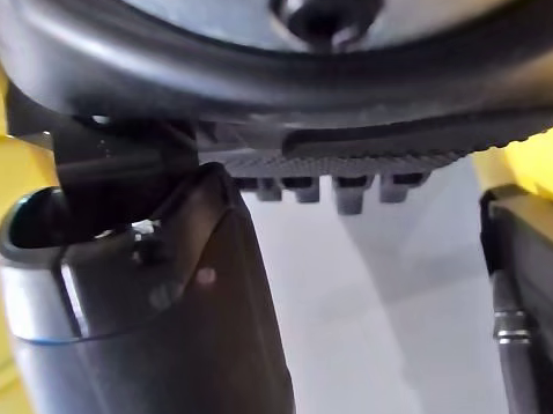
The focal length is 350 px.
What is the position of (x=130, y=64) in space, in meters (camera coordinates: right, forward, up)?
(-0.022, 0.054, 0.021)

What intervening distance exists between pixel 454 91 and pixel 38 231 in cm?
7.4

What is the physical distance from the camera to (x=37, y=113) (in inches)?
2.61

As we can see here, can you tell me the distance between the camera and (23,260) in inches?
2.14

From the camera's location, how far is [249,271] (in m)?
0.08

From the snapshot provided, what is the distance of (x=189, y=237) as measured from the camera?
63mm

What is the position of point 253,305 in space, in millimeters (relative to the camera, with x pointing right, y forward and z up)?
(-5, 79, -23)

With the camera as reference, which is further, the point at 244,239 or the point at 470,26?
the point at 244,239

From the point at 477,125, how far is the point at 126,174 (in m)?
0.07

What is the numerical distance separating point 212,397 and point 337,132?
0.186 feet

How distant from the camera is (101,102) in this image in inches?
2.38

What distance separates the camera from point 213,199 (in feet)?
0.23

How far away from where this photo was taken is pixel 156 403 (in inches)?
2.43

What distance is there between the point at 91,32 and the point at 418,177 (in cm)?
8.3

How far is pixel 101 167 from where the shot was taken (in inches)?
2.63

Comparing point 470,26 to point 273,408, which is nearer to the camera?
point 470,26

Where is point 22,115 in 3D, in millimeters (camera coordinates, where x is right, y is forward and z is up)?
(-46, 66, 17)

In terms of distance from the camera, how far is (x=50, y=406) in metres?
0.06

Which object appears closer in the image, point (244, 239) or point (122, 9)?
point (122, 9)
